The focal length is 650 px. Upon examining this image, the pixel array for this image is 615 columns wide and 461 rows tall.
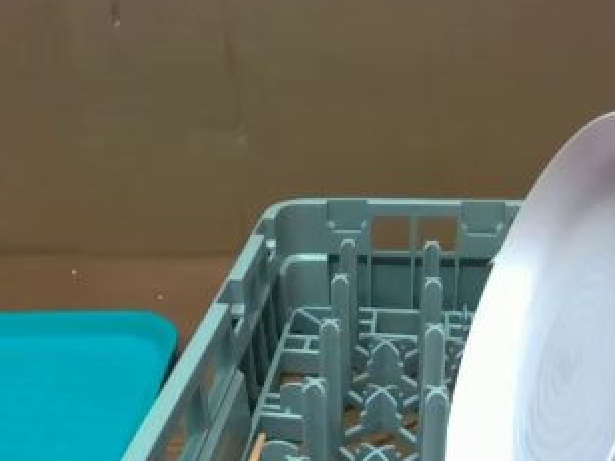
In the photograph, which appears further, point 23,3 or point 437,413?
point 23,3

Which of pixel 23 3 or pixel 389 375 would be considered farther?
pixel 23 3

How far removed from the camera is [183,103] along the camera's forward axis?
60.3 centimetres

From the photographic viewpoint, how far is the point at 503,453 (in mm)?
285

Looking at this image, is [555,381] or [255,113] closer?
[555,381]

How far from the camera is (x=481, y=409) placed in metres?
0.31

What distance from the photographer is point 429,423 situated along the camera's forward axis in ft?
0.90

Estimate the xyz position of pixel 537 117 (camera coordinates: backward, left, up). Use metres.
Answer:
(-0.578, -0.198, 0.097)

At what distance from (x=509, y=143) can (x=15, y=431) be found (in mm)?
458

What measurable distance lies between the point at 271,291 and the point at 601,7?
1.173ft

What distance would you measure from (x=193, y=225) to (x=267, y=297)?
0.820 feet

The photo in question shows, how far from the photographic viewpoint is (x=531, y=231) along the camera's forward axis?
32.6 cm

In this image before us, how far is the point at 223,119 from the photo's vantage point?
605 mm

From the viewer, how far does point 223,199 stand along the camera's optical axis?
63.2cm

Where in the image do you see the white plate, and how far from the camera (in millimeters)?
(571,357), 268 millimeters

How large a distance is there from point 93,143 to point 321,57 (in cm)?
23.4

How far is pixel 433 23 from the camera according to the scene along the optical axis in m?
0.56

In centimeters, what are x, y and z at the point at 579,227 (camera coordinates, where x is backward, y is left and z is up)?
(-30.0, -12.3, 0.1)
